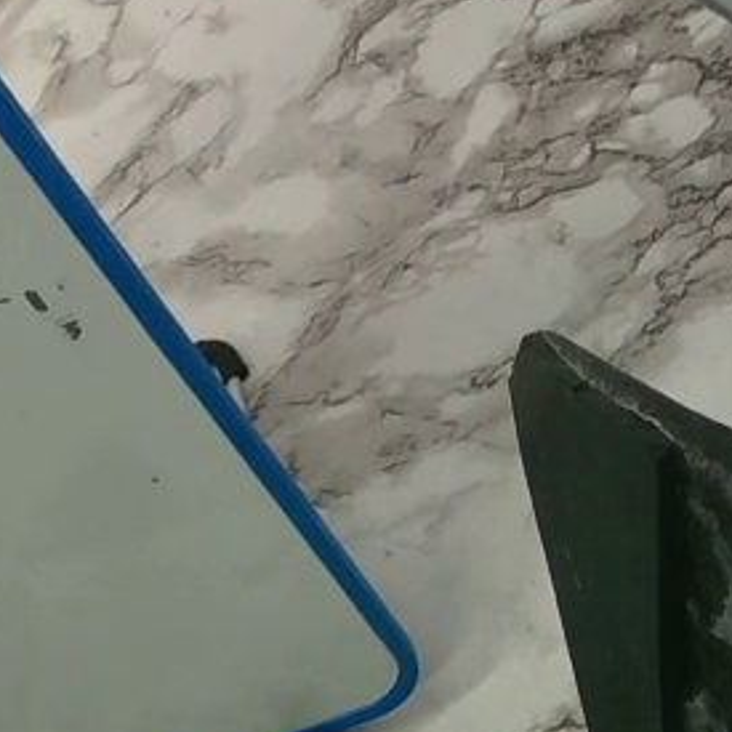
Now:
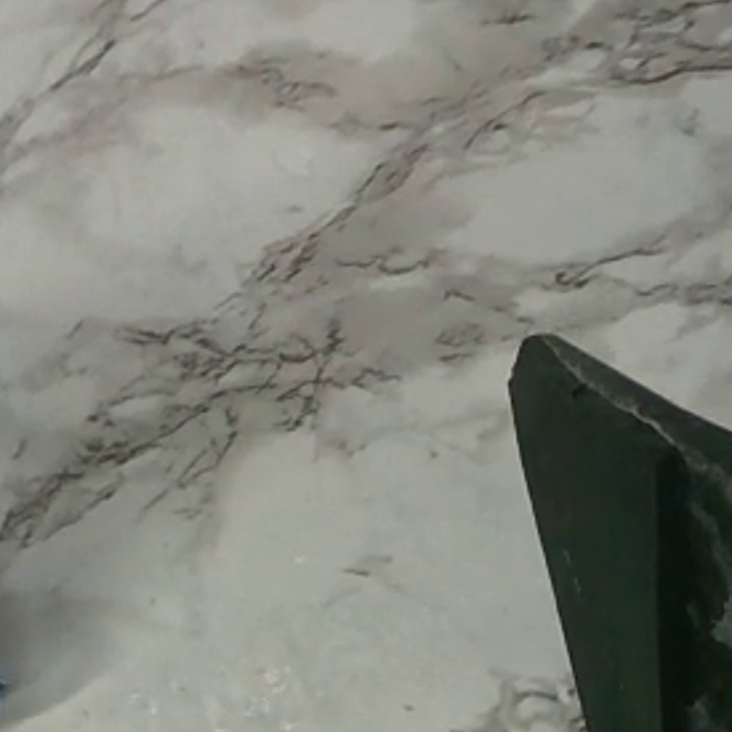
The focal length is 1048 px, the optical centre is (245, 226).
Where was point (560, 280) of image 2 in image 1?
[474, 384]
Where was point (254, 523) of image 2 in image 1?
hidden
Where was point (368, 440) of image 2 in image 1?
hidden
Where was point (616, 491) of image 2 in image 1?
on the gripper
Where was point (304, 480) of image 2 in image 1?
hidden
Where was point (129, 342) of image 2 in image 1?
hidden
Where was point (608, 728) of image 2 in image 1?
on the gripper
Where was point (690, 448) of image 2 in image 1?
on the gripper
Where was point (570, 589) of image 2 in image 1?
on the gripper
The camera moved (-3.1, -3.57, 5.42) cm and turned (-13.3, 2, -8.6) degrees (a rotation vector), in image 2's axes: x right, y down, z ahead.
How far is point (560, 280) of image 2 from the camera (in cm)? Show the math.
Same point in image 1: (474, 384)
Lens distortion: small
Without the rotation = (474, 384) rotated by (13.3, -2, 8.6) degrees = (426, 169)
Shift in x = 426 - 560 = -134 px
Pixels from centre = 426 - 245 = 181 px
Depth = (focal length * move right - pixels from centre * move ahead) / shift = (1048 * (-3.1) - 181 * 5.42) / (-134) = (-3248.8 - 981.02) / (-134) = -4229.82 / (-134) = 31.6 cm
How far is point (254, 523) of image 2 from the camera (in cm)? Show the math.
Same point in image 1: hidden, so can't triangulate
Depth by eye ≈ 31.6 cm
